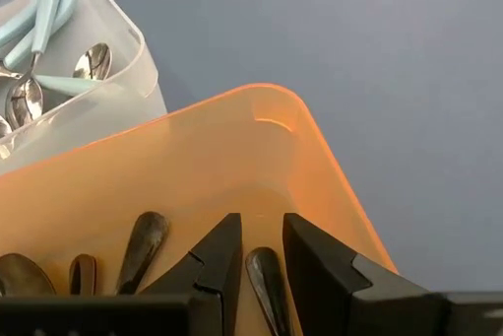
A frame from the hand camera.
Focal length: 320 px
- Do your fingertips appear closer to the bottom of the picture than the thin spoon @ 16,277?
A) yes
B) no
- B) no
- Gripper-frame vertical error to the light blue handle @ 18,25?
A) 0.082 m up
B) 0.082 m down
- A) 0.082 m up
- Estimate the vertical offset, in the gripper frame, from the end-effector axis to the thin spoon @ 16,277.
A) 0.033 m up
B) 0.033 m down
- B) 0.033 m down
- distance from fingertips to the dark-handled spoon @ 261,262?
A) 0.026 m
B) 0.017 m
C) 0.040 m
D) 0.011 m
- C) 0.040 m
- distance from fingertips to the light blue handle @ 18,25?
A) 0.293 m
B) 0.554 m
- A) 0.293 m
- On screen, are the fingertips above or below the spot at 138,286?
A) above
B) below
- A) above
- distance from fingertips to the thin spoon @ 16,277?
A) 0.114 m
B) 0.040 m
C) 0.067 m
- A) 0.114 m
